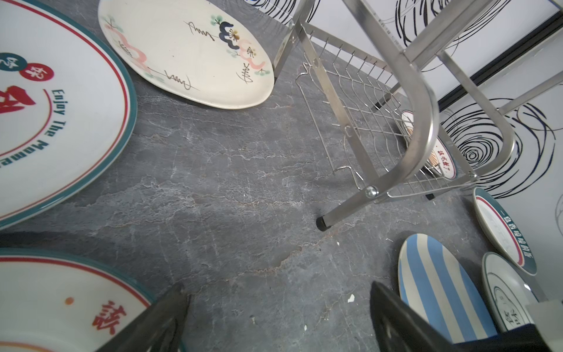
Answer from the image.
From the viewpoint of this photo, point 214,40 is 28 centimetres away.
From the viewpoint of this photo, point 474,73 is 68 centimetres away.
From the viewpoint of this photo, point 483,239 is 45 centimetres away.
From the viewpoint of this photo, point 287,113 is 30 centimetres away.
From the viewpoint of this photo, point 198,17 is 28 centimetres away.
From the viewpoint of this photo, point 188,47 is 25 centimetres away.
